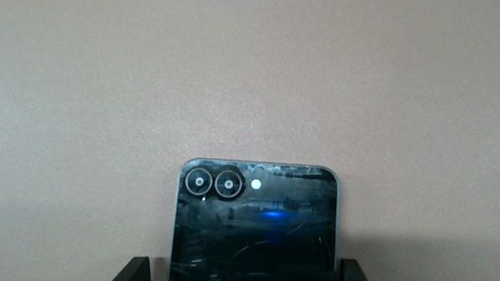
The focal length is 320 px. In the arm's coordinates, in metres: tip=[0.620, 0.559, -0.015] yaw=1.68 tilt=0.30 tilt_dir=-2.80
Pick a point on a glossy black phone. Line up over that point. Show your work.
Glossy black phone: at (253, 273)
Going straight down, the gripper lands at: (247, 267)
Offset right in the picture ~ 0.006 m
Offset up in the picture ~ 0.000 m
Picture right, in the arm's axes = (cos(yaw), sin(yaw)) = (cos(1.68), sin(1.68)) = (-0.109, 0.994)
Picture up, in the arm's axes = (-sin(yaw), cos(yaw)) = (-0.994, -0.109)
Move = offset right * picture right + offset up * picture up = 0.006 * (-0.109, 0.994) + 0.000 * (-0.994, -0.109) = (-0.001, 0.006) m
Goal = tip + move = (0.620, 0.559) + (-0.001, 0.006) = (0.619, 0.565) m
Length of the move = sqrt((-0.001)**2 + 0.006**2) = 0.006 m
Already lined up (within 0.02 m)? 0.006 < 0.02, so yes
